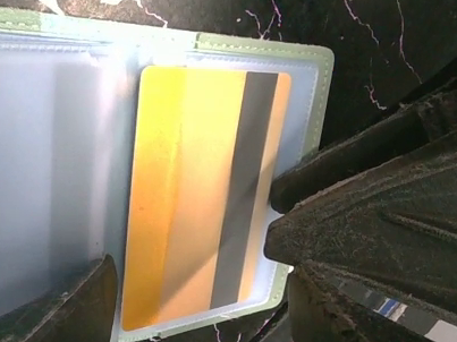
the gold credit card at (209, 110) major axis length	3.3 in
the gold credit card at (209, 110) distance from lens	5.8 in
